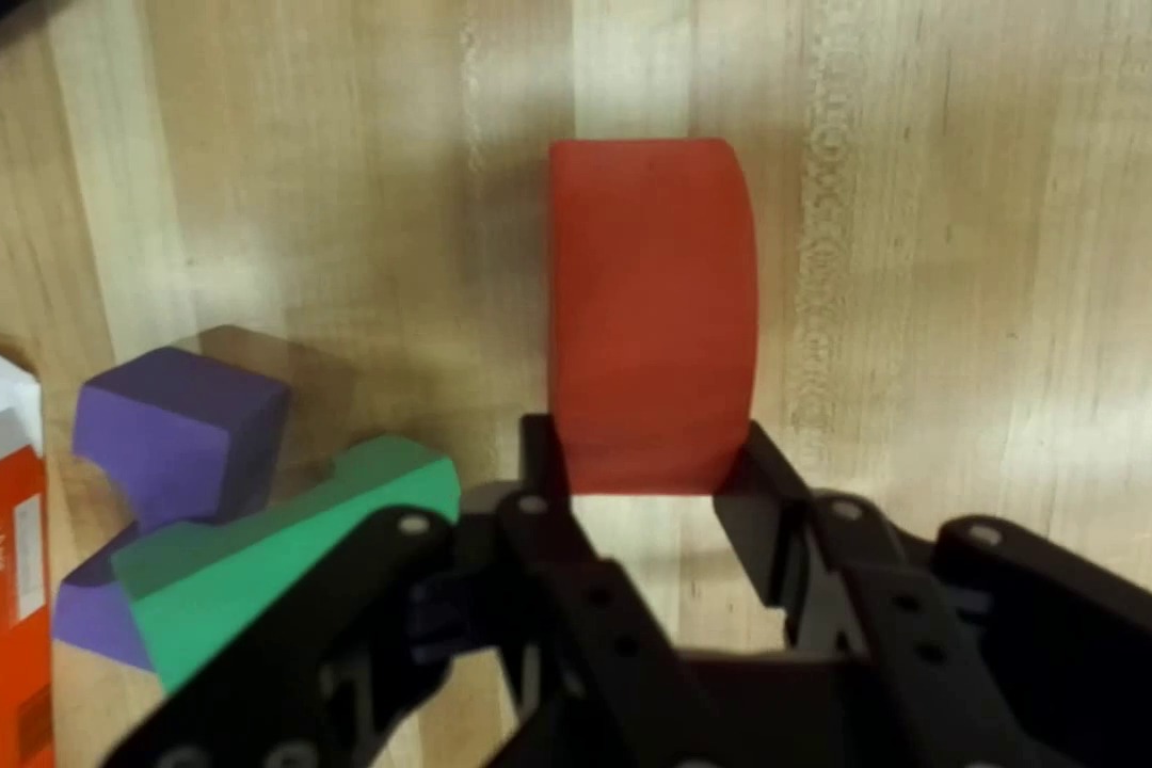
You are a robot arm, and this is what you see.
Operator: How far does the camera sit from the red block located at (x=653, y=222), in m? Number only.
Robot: 0.150
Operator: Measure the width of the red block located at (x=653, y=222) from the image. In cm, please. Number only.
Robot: 3.8
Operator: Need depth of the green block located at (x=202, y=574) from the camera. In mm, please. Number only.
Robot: 156
